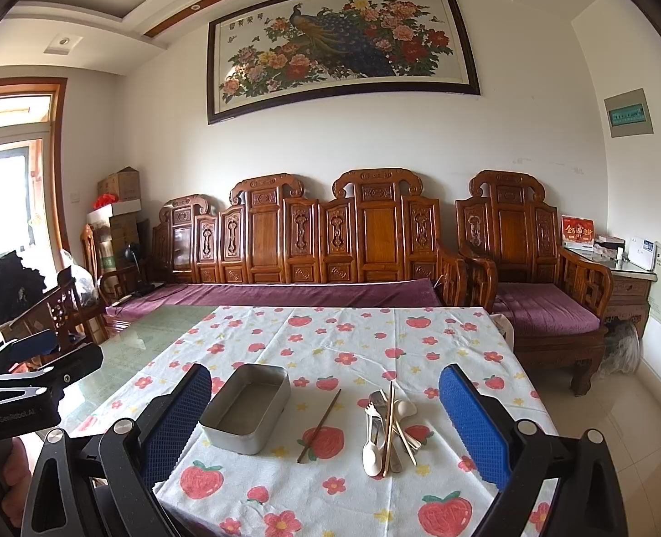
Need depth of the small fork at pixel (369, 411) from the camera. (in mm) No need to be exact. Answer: about 474 mm
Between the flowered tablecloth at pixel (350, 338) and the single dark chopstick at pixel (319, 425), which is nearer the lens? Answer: the single dark chopstick
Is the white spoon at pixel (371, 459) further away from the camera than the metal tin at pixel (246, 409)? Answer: no
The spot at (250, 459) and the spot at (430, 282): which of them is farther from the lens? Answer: the spot at (430, 282)
